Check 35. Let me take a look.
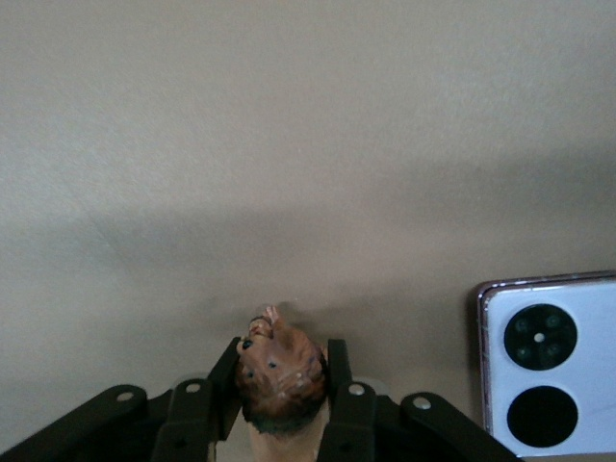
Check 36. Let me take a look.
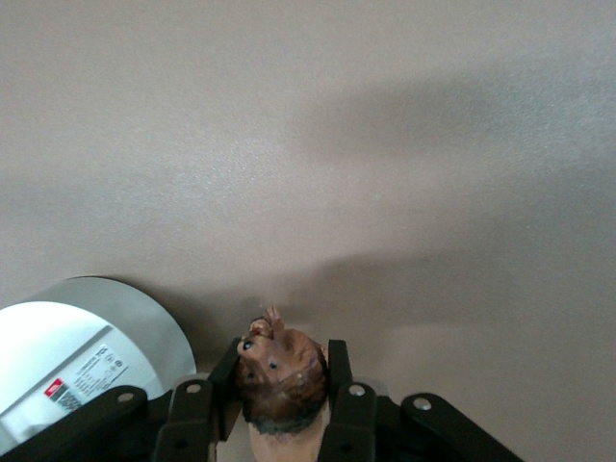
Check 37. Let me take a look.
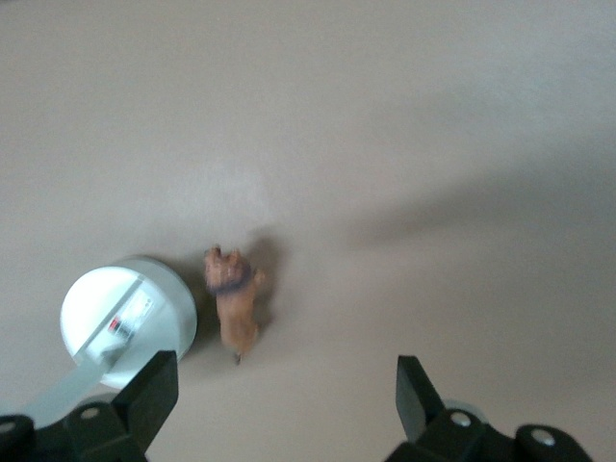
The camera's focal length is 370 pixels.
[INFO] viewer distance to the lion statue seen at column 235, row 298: 28.8 cm
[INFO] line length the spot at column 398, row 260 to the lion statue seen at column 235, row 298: 14.4 cm
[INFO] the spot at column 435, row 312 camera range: 33.4 cm
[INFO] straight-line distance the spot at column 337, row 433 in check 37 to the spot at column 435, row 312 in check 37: 16.0 cm
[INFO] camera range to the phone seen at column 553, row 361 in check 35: 15.9 cm
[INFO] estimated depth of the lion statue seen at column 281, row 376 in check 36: 11.8 cm
